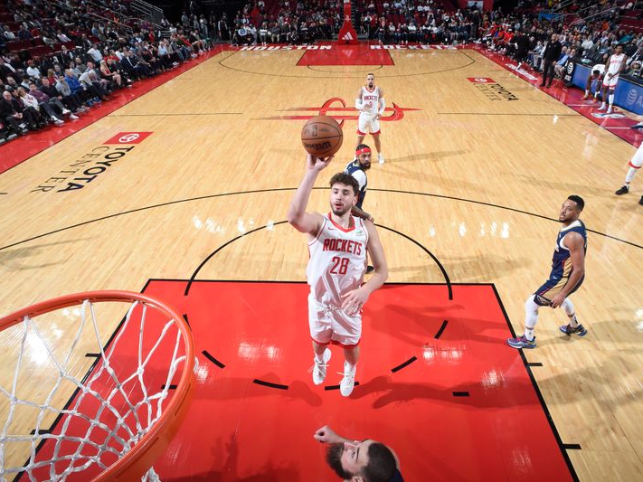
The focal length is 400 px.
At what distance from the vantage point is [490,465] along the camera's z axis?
321 cm

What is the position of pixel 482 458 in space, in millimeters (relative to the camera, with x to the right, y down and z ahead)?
(1332, 1793, 3270)

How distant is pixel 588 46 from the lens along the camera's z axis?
47.8 feet

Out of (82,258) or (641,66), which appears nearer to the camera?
(82,258)

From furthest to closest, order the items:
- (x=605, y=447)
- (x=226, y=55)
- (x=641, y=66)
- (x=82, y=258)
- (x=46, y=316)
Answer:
(x=226, y=55)
(x=641, y=66)
(x=82, y=258)
(x=46, y=316)
(x=605, y=447)

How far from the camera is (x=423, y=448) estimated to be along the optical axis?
3.38 m

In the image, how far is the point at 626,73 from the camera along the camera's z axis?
1225 centimetres

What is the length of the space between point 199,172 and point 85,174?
2381 mm

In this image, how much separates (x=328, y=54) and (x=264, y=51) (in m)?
3.78

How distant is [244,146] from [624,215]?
7.79m

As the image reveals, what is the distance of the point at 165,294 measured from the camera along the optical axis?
5.16 m

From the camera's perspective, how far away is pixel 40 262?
5960mm

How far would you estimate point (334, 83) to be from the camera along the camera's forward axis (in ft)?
48.6

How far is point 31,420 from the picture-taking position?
12.6ft

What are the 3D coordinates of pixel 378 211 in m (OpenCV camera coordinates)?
(0.97, -0.51, 6.79)

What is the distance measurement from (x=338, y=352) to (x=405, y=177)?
15.2ft

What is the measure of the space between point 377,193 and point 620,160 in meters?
5.46

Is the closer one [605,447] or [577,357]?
[605,447]

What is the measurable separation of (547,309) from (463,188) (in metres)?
3.28

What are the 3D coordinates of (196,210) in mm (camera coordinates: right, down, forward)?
(-2165, -536, 7084)

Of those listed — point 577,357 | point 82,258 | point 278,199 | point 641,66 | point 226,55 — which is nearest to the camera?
point 577,357

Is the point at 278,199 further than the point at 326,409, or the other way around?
the point at 278,199

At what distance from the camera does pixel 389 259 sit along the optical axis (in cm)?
563
